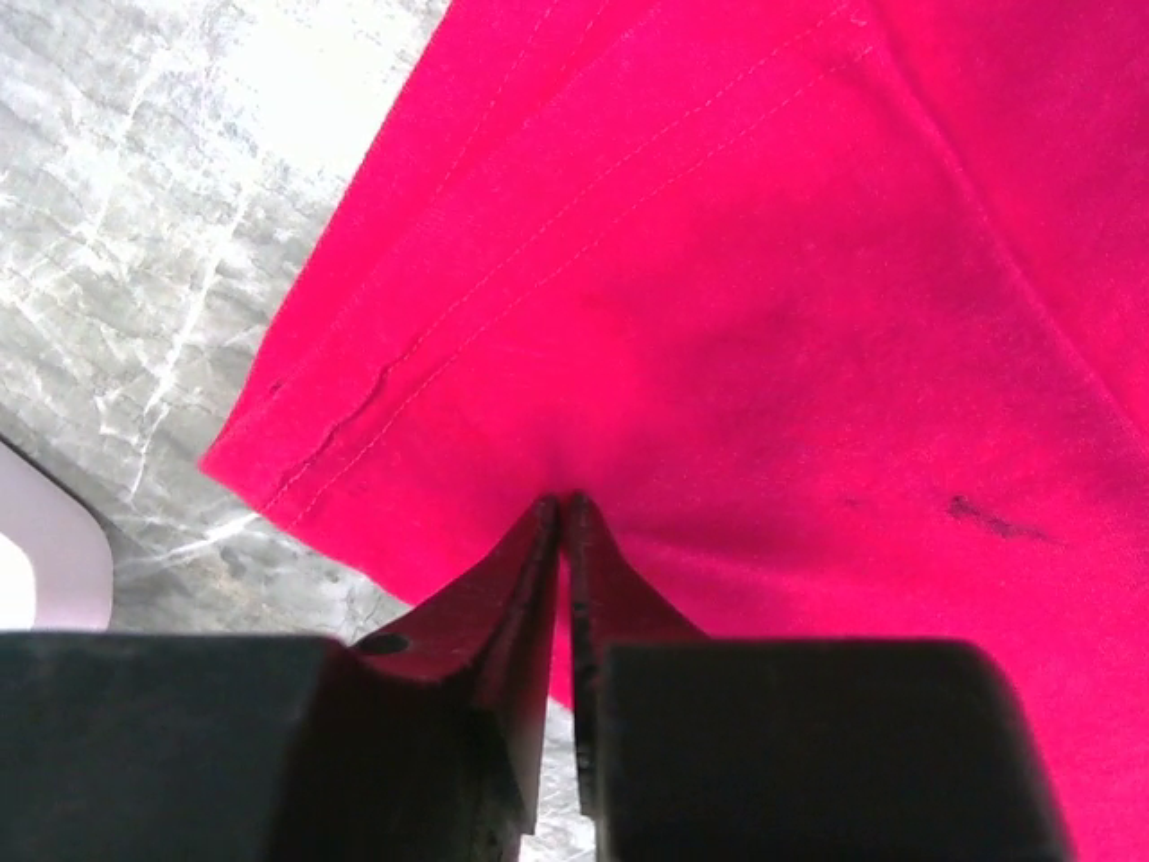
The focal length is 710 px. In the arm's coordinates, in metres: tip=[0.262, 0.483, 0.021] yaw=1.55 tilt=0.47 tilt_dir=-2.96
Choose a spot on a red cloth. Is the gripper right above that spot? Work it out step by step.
Red cloth: at (780, 277)
Where the gripper would land: (563, 514)
Offset right in the image ~ 0.039 m
Offset up in the image ~ 0.052 m
Image right, in the arm's axes = (cos(yaw), sin(yaw)) = (cos(1.55), sin(1.55)) = (0.021, 1.000)
Image up, in the arm's axes = (-sin(yaw), cos(yaw)) = (-1.000, 0.021)
Move = offset right * image right + offset up * image up = 0.039 * (0.021, 1.000) + 0.052 * (-1.000, 0.021) = (-0.051, 0.040) m
Goal = tip + move = (0.262, 0.483) + (-0.051, 0.040) = (0.211, 0.523) m
Distance to move = sqrt((-0.051)**2 + 0.040**2) = 0.065 m
Lined up (within 0.02 m)? 0.065 >= 0.02, so no
